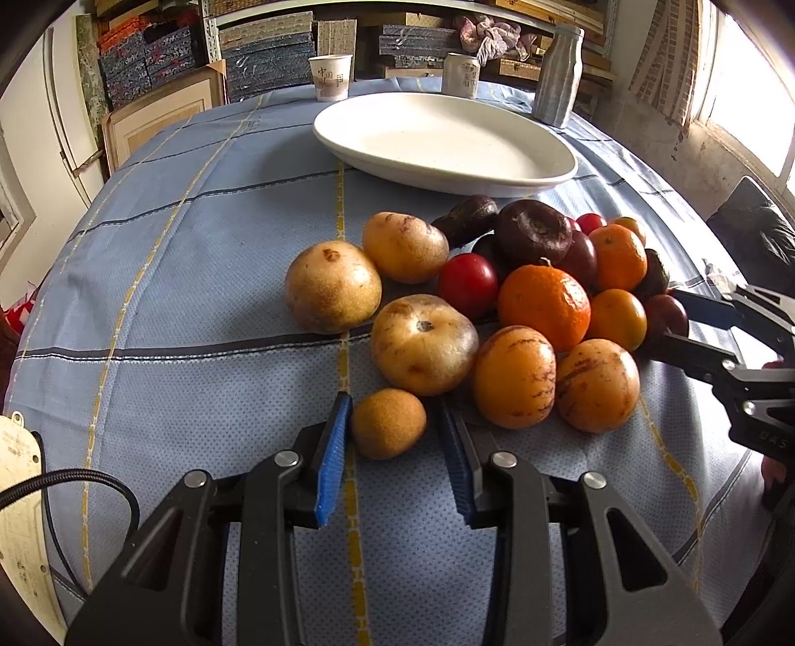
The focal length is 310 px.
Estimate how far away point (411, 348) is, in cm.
11.3
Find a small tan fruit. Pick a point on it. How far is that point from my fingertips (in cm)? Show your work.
Where the fingertips would meet: at (392, 407), depth ≈ 13.1 cm
Small tan fruit: at (387, 422), depth ≈ 10.1 cm
Forward = object depth − fingertip depth = 10.1 − 13.1 = -3.0 cm
Right of the fingertips ≈ -0.2 cm
Down from the fingertips ≈ -0.3 cm
Straight-line distance = √(forward² + right² + down²) = √((-3.0)² + (-0.2)² + (-0.3)²) = 3.0 cm
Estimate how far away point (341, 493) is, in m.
0.10
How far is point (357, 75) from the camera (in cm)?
102.8
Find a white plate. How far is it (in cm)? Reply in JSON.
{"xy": [437, 142], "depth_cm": 27.1}
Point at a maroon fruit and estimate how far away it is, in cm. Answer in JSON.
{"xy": [578, 263], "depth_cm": 14.5}
